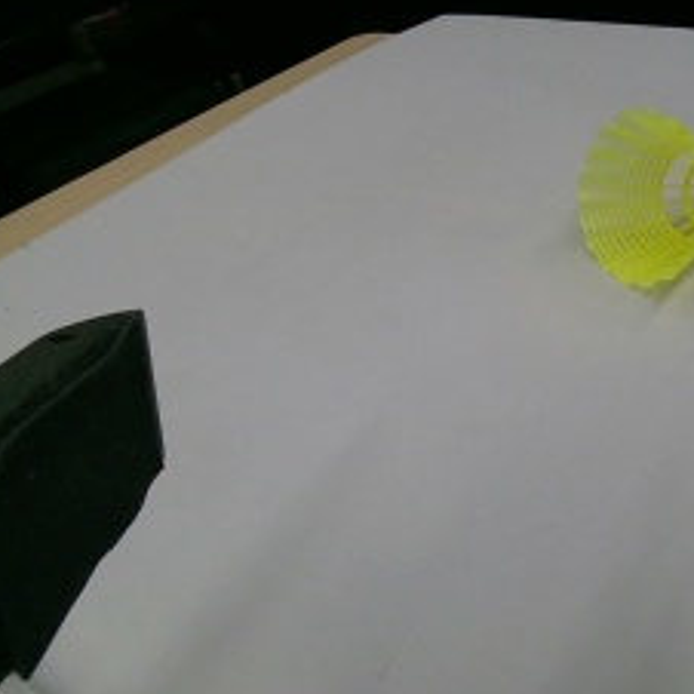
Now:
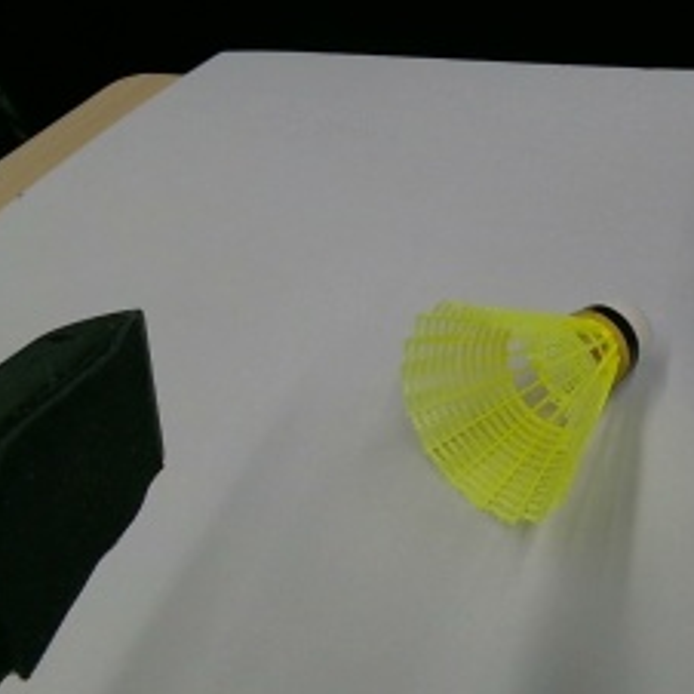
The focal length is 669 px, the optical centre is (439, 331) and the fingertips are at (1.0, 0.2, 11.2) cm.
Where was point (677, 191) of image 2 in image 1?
out of view
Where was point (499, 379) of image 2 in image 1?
[654, 203]
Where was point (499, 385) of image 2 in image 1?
[653, 207]
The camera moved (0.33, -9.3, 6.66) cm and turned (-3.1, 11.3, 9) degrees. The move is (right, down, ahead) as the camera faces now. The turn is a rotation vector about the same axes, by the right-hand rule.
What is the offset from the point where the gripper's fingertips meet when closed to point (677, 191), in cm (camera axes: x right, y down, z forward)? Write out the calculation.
Same point in image 1: out of view, so can't triangulate
Depth ≈ 30.5 cm
Right of the camera = (x - centre x) · depth / focal length = (677 - 439) · 30.5 / 669 = 10.9 cm
Down from the camera = (y - centre y) · depth / focal length = (191 - 331) · 30.5 / 669 = -6.4 cm
From the fingertips = (right, down, depth) - fingertips = (10.9, -6.4, 30.5) - (1.0, 0.2, 11.2) = (9.9, -6.6, 19.3) cm
Between the fingers? no
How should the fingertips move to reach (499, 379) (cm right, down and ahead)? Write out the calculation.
Same point in image 1: (654, 203)
Lens distortion: small
With the camera's turn undone = (654, 203) rotated by (3.1, -11.3, -9) degrees = (493, 150)
Disparity in y = 150 - 379 = -229 px
Pixels from centre = 150 - 331 = -181 px
Depth = (focal length · move down - pixels from centre · move ahead) / disparity = (669 · (-9.3) - (-181) · 6.66) / (-229) = (-6221.7 - (-1205.46)) / (-229) = -5016.24 / (-229) = 21.9 cm
Right of the camera = (x - centre x) · depth / focal length = (499 - 439) · 21.9 / 669 = 2.0 cm
Down from the camera = (y - centre y) · depth / focal length = (379 - 331) · 21.9 / 669 = 1.6 cm
From the fingertips = (right, down, depth) - fingertips = (2.0, 1.6, 21.9) - (1.0, 0.2, 11.2) = (1.0, 1.4, 10.7) cm
Between the fingers? no
